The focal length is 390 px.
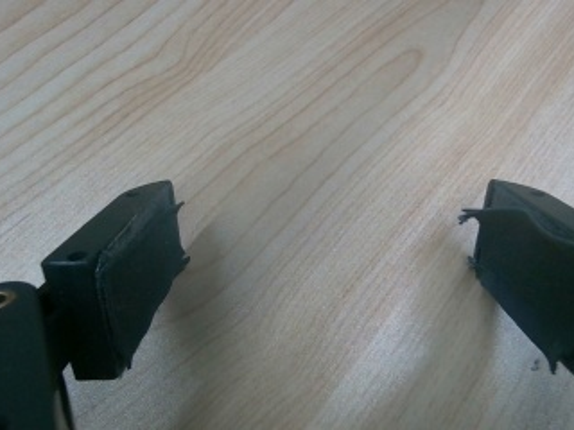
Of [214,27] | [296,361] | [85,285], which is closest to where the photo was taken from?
[85,285]

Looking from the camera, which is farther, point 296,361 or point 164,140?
point 164,140

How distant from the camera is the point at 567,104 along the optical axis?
0.124 metres

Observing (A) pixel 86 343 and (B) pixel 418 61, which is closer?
(A) pixel 86 343

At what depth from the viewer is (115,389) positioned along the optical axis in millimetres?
96

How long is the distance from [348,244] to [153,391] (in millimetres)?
62

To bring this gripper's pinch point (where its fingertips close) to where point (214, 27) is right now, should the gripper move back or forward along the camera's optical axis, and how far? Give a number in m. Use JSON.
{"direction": "forward", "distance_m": 0.034}

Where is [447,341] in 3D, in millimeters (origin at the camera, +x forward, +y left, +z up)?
(97, -41, -32)

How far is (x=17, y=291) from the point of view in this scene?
0.065 metres

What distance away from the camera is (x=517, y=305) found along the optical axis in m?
0.077

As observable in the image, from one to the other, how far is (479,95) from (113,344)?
0.126 meters

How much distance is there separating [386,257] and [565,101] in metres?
0.083

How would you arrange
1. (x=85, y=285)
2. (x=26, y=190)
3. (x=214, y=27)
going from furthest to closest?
(x=214, y=27) > (x=26, y=190) > (x=85, y=285)

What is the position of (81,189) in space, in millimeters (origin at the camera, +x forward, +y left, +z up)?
(118, 61, 8)

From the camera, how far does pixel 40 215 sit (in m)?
0.115

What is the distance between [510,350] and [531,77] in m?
0.091

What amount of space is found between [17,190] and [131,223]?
0.222ft

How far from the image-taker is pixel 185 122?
12.5 centimetres

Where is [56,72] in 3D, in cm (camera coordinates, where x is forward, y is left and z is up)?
(13.5, 7.9, 4.9)

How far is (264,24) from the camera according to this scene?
141 mm

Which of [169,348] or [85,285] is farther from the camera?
[169,348]

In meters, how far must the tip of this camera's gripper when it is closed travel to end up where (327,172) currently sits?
0.013

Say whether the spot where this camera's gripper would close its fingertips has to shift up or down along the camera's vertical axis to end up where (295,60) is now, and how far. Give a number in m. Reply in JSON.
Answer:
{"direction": "up", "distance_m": 0.049}

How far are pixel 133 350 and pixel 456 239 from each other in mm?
86

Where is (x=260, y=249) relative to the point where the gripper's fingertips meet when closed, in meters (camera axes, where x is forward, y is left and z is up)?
(0.001, 0.016, -0.014)

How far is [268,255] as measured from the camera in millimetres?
108

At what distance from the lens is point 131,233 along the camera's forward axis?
2.88 inches
